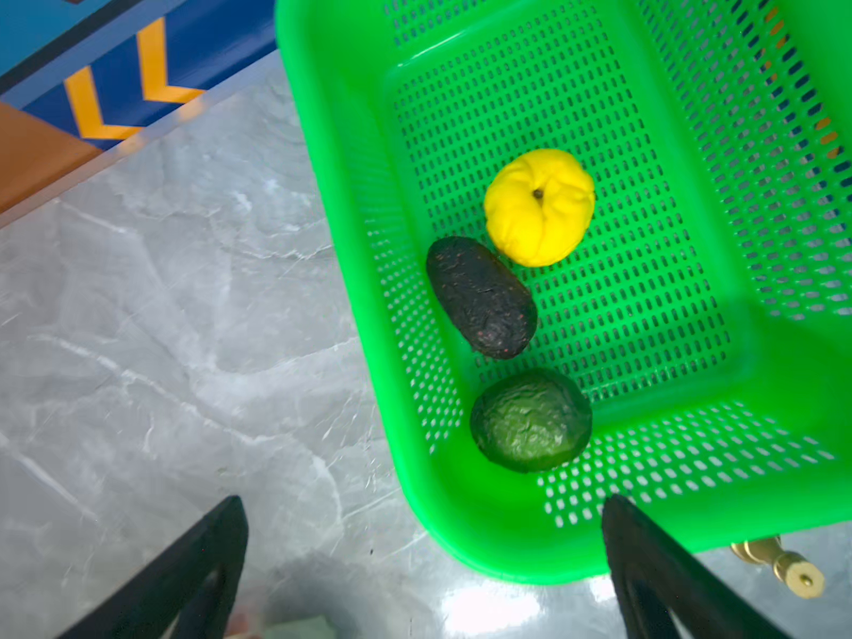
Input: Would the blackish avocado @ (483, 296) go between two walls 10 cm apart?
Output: Yep
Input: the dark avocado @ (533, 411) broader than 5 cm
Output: Yep
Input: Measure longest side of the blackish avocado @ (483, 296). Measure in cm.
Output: From one end to the other, the blackish avocado @ (483, 296) is roughly 9 cm.
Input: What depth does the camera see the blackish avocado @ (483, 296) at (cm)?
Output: The distance from the camera to the blackish avocado @ (483, 296) is 22 cm.
